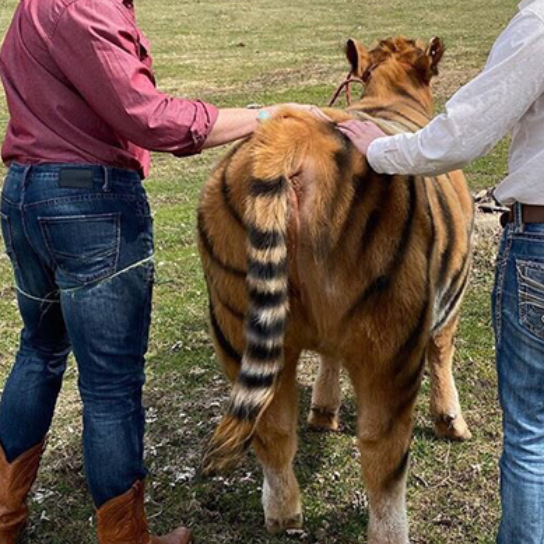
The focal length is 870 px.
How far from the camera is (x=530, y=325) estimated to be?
2913mm

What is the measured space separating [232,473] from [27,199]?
2004 mm

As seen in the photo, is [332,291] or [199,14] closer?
[332,291]

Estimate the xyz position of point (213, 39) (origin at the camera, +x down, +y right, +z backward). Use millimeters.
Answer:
(-6339, -1614, -23579)

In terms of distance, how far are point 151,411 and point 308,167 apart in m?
2.65

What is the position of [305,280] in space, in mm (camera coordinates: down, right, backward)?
(29, 127, -3277)

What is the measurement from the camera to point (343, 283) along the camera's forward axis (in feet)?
10.8

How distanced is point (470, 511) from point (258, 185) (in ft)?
6.90

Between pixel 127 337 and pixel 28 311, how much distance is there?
489mm

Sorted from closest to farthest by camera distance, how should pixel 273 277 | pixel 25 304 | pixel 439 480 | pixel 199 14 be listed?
pixel 273 277 < pixel 25 304 < pixel 439 480 < pixel 199 14

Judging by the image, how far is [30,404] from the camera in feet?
13.0

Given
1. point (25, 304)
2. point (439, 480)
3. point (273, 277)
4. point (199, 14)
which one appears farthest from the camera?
point (199, 14)

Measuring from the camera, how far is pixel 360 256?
3279mm

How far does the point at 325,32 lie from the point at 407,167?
73.9 ft

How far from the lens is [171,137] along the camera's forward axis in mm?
3200

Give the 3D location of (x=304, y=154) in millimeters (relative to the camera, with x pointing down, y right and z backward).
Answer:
(-433, 118, -3197)

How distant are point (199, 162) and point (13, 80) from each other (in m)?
8.98

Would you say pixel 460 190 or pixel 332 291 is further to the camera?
pixel 460 190

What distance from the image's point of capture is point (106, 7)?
3.15 m

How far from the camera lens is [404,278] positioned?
3.35 meters

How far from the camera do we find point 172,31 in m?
25.0

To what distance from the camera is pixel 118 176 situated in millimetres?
3469

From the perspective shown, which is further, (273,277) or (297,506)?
(297,506)
